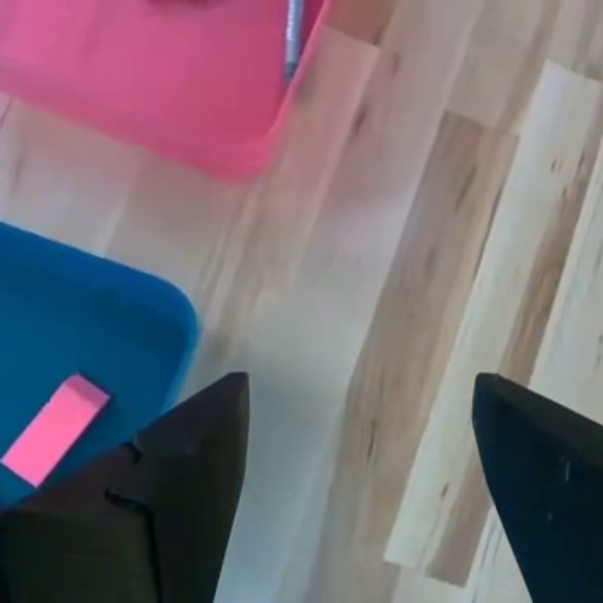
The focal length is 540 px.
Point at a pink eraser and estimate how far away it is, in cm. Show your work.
Pixel: (62, 419)
Opposite edges: (17, 475), (92, 383)
Span in the image = sqrt((92 - 17)**2 + (475 - 383)**2) = 119 px
Actual span ~ 5.2 cm
Depth = focal length * actual span / span in the image = 540 * 5.2 / 119 = 23.6 cm
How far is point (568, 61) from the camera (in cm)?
30.2
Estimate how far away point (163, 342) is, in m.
0.264
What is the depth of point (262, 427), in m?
0.265
